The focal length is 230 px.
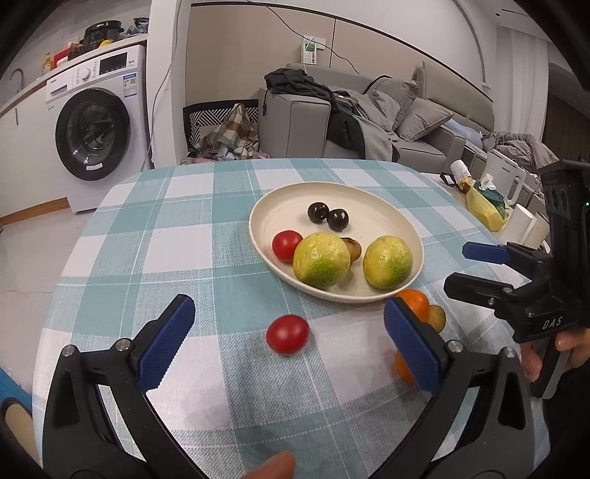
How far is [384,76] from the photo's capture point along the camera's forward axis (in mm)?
1317

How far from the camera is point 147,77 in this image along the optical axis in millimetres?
697

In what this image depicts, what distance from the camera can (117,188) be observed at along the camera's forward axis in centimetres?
31.4

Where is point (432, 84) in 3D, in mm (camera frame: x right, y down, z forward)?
(1334, -1353, 1439)

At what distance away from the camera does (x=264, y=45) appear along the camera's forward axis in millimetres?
1135

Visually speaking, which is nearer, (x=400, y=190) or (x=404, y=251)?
(x=404, y=251)

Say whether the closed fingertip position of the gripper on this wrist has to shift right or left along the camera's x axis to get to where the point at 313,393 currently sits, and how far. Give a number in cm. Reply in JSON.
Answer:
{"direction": "right", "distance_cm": 1.8}

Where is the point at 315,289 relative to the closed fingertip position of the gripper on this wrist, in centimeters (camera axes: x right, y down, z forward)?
(2.1, 1.0, 3.7)

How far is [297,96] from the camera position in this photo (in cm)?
84.7

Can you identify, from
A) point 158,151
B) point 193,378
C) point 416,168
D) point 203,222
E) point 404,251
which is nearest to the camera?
point 193,378

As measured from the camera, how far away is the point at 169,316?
84mm

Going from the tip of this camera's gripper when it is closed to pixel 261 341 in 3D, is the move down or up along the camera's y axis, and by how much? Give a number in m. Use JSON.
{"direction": "down", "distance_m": 0.049}

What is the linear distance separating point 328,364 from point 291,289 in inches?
3.03

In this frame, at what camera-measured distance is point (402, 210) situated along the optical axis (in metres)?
0.333

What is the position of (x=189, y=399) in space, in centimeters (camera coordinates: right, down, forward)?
(-6.7, 11.5, 11.2)

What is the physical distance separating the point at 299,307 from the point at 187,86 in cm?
159.3

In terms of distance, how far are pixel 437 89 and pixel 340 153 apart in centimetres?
158.9

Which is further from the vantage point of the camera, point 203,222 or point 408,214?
point 408,214

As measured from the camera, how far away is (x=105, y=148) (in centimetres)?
81.6

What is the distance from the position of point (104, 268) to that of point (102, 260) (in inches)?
0.58

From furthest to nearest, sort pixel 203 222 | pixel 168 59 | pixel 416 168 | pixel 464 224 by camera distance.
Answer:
pixel 416 168, pixel 168 59, pixel 464 224, pixel 203 222

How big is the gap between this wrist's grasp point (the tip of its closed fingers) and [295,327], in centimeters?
3.4

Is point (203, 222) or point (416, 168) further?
point (416, 168)

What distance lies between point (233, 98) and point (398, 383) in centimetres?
165.8

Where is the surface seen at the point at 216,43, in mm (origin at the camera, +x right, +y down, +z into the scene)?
(-466, -1228, 1042)

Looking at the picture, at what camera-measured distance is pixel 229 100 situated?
131.4 cm

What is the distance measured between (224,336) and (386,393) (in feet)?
0.436
